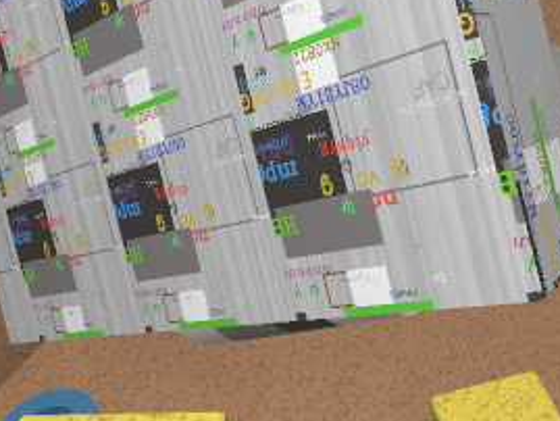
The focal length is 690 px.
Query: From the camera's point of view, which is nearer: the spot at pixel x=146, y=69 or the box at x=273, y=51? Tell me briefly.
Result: The box at x=273, y=51.
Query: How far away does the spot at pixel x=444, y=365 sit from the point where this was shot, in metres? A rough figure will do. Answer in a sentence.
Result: I'd say 0.43 meters.
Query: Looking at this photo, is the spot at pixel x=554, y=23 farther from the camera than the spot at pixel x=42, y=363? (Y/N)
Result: Y
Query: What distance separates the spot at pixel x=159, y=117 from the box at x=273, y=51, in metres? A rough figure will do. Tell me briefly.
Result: Close to 0.07 meters.
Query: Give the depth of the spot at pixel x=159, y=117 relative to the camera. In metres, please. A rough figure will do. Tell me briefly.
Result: Maybe 0.29 meters.
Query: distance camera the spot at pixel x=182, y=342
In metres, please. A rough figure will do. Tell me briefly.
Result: Depth: 0.48 meters.
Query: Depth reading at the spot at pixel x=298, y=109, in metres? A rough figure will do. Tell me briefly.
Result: Somewhere near 0.24 meters.
